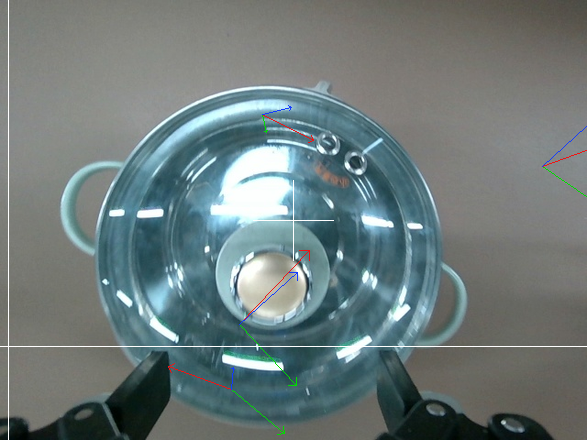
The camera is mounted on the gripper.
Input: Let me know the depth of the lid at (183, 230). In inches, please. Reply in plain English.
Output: The depth of the lid at (183, 230) is 11.8 inches.
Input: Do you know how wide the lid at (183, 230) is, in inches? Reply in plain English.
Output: The span of the lid at (183, 230) from edge to edge is 9.7 inches.
